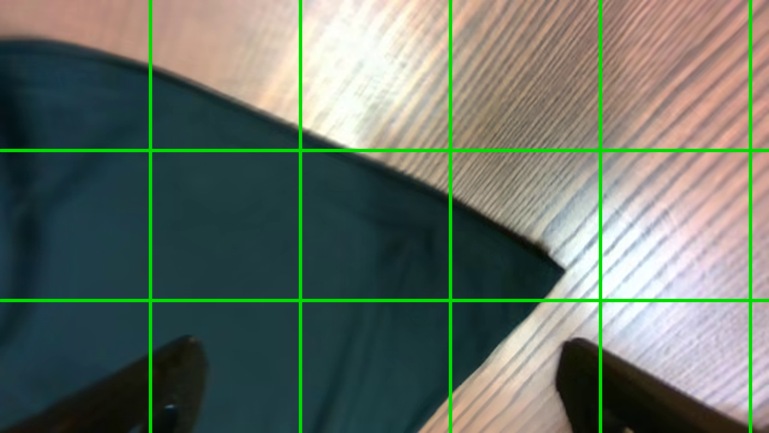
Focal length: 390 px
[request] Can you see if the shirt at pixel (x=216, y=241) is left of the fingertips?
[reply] yes
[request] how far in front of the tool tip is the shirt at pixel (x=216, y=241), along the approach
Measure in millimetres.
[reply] 150 mm
